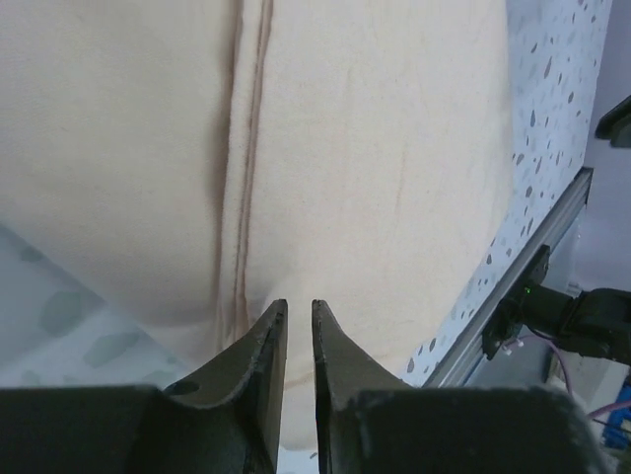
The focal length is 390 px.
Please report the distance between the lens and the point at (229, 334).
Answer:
Close to 7 in.
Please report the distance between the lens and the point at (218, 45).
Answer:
Close to 5 in.
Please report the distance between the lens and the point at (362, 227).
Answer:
Close to 8 in.
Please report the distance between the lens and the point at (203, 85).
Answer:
Close to 5 in.
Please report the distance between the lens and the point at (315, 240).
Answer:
Close to 7 in.
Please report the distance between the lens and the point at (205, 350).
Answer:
Close to 7 in.
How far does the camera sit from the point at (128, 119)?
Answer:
I'd estimate 5 in.
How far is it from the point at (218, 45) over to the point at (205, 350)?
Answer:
They're about 5 in apart.
